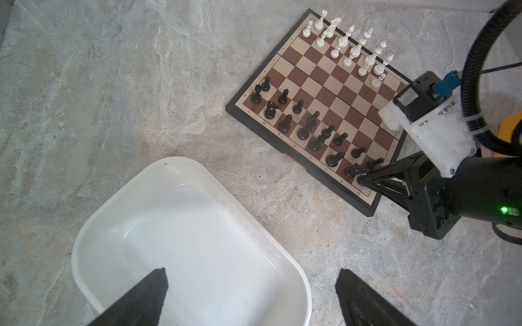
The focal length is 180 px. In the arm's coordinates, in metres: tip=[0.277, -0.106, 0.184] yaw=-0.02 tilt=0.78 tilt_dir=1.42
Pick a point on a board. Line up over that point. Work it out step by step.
Board: pixel (300, 67)
Going straight down, the gripper lands at: (234, 251)
Gap right in the picture: about 0.117 m
Gap up in the picture: about 0.304 m
Picture right, in the arm's axes = (cos(yaw), sin(yaw)) = (cos(-0.02), sin(-0.02)) = (1.000, -0.020)
Picture up, in the arm's axes = (-sin(yaw), cos(yaw)) = (0.020, 1.000)
Move = gap right * picture right + gap up * picture up = 0.117 * (1.000, -0.020) + 0.304 * (0.020, 1.000) = (0.123, 0.302) m
New position = tip + move = (0.277, -0.106) + (0.123, 0.302) = (0.400, 0.196) m
Distance to move = sqrt(0.123^2 + 0.302^2) = 0.326 m
Lined up before the move (within 0.02 m)? 0.326 >= 0.02, so no
